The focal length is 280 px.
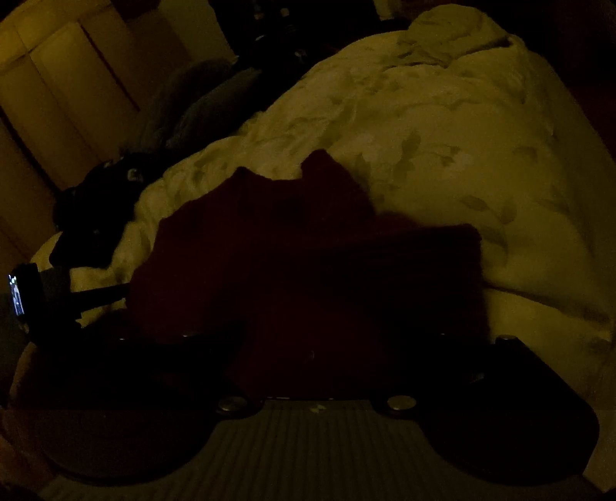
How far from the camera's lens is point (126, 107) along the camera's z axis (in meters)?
1.35

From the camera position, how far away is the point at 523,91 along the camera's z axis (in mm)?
255

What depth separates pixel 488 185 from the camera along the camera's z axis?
156mm

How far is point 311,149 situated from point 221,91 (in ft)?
1.32

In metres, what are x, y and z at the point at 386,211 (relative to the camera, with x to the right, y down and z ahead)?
(0.052, -0.028, 0.202)

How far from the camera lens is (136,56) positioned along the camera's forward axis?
130.1 centimetres

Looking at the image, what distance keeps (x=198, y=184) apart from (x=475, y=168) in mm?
425

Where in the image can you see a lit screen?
(16, 293)

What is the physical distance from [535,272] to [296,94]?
0.57m

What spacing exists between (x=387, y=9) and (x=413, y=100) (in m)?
1.45

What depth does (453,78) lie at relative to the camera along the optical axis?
10.24 inches

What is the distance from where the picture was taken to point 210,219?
325mm

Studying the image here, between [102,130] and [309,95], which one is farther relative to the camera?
[102,130]

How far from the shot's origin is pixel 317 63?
2.046ft

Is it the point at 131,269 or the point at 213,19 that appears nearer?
the point at 131,269

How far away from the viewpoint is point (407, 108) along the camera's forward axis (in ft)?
0.79

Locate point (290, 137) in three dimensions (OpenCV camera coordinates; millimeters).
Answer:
(-39, -176, 422)

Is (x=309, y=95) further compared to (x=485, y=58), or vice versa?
(x=309, y=95)
